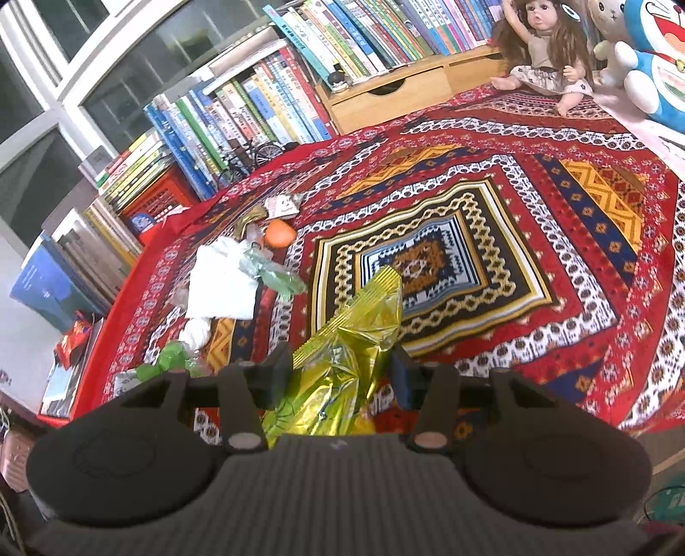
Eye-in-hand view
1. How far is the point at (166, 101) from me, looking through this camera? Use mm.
534
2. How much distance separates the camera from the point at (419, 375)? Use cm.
9.3
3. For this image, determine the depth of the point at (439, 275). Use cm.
28.5
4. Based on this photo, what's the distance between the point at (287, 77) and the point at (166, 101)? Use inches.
10.4
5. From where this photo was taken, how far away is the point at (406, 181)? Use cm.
40.1
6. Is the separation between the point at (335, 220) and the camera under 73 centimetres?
yes
